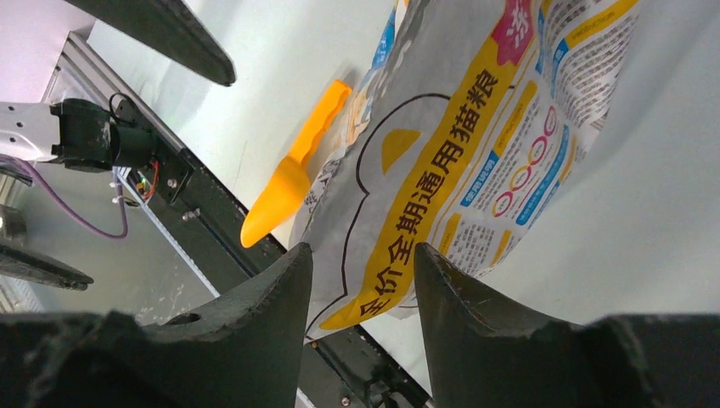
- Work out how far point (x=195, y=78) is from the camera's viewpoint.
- The z-distance from the camera to point (x=195, y=78) is 54.6 centimetres.
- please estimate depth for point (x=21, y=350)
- Point (x=21, y=350) lies at roughly 3.2 centimetres from the camera.
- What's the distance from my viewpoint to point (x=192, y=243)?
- From the viewpoint of this photo, point (x=192, y=243) is 54.3 centimetres away.
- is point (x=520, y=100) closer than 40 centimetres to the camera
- yes
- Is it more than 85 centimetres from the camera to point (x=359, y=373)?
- no
